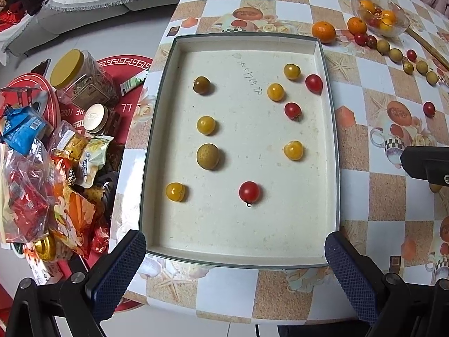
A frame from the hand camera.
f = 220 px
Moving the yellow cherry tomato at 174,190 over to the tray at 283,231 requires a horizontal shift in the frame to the right.
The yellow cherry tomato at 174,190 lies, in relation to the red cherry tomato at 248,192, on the left side of it in the image.
